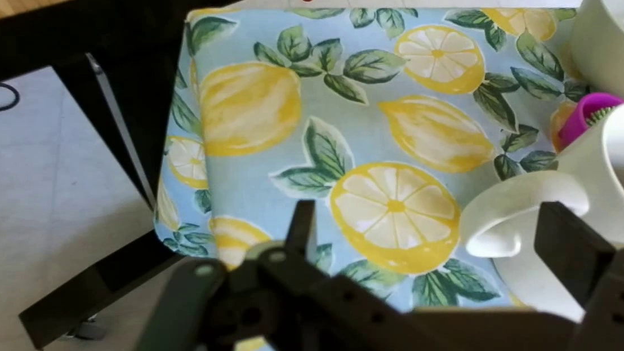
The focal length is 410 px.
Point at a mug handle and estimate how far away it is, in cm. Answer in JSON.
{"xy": [513, 198], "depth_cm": 17.5}
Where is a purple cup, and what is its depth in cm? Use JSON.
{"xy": [595, 101], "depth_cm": 29.4}
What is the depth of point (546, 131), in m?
0.312
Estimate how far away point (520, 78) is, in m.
0.338
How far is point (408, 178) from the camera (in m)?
0.259
